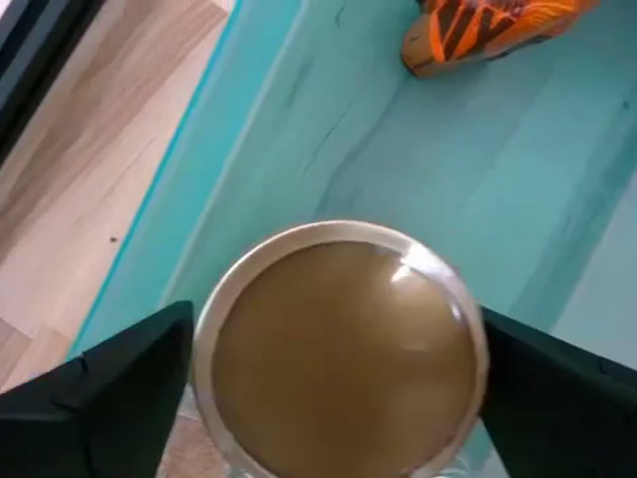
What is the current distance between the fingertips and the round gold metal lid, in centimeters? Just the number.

2.5

